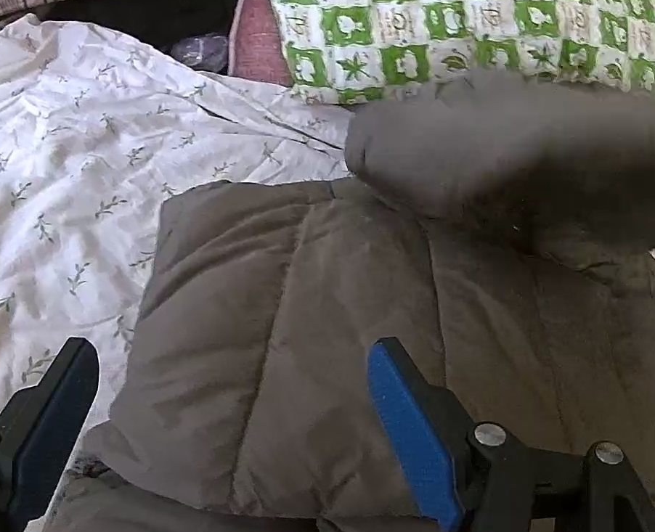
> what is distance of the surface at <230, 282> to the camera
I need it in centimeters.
Approx. 19.5 cm
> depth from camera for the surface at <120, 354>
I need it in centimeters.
Approx. 21.9 cm
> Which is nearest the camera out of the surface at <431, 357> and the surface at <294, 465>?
The surface at <294, 465>
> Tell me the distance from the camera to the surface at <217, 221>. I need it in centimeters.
Approx. 22.4 cm
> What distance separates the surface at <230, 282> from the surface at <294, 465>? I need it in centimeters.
Approx. 8.6 cm
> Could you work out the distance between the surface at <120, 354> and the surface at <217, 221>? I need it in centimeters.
Approx. 8.9 cm
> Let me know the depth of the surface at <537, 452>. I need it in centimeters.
Approx. 8.1 cm
